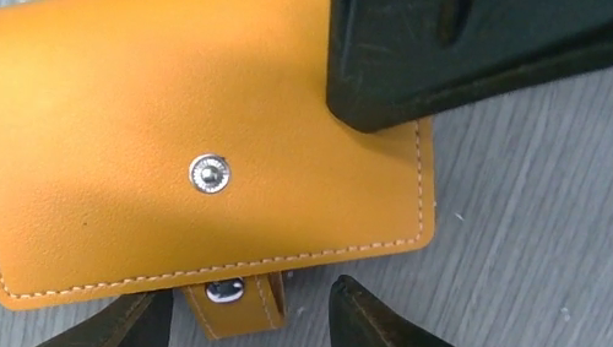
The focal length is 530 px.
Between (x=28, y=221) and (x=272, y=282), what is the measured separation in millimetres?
60

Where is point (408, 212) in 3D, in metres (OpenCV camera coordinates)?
(0.023, 0.009, 0.124)

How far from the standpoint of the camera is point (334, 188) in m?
0.12

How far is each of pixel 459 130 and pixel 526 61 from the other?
0.236ft

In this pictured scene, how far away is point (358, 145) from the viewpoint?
4.75 inches

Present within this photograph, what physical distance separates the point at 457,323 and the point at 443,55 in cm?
9.9

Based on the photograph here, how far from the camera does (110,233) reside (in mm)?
113

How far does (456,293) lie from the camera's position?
0.528 ft

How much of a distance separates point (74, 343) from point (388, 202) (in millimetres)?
73

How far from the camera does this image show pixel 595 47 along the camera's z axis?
2.82 inches

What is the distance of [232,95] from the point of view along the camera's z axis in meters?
0.12

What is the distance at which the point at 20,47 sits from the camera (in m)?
0.11

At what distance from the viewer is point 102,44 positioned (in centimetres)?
11.1

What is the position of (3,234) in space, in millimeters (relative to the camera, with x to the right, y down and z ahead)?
(-67, 13, 110)

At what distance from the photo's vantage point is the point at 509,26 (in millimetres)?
81

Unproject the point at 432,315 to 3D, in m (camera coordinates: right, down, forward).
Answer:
(0.038, 0.043, 0.161)

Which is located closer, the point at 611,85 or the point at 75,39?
the point at 75,39

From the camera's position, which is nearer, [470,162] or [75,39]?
[75,39]

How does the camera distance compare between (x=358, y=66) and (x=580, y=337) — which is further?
(x=580, y=337)

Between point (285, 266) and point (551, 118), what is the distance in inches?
3.44

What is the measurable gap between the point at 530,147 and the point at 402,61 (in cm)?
7.3
